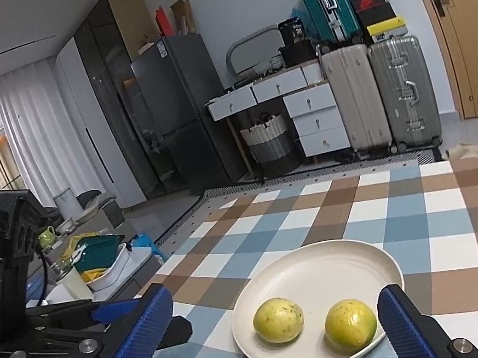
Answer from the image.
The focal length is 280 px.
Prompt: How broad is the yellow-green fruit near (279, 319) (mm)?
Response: 49 millimeters

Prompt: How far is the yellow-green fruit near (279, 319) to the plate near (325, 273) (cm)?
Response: 11.4 centimeters

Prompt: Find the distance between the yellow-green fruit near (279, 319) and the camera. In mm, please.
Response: 263 millimeters

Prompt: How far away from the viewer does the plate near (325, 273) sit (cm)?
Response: 35.6 centimeters

